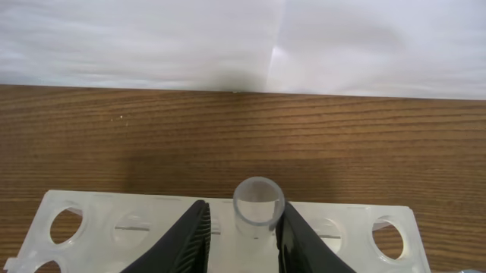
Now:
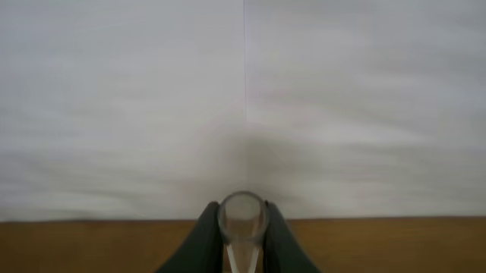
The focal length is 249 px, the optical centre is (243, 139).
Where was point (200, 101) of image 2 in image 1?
out of view
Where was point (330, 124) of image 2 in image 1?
out of view
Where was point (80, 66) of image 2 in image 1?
out of view
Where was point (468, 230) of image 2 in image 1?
out of view
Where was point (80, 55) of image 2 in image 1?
out of view
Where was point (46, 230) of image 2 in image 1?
out of view
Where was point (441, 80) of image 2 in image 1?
out of view
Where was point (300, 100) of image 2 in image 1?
out of view
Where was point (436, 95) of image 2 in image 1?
out of view
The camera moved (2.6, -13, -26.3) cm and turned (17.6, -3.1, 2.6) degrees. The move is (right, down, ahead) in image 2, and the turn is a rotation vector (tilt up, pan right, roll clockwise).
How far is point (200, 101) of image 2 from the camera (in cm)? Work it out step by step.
Same point in image 1: out of view, so can't triangulate
Depth by eye ≈ 35.1 cm
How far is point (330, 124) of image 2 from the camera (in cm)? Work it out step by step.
Same point in image 1: out of view, so can't triangulate
Depth by eye ≈ 37.4 cm
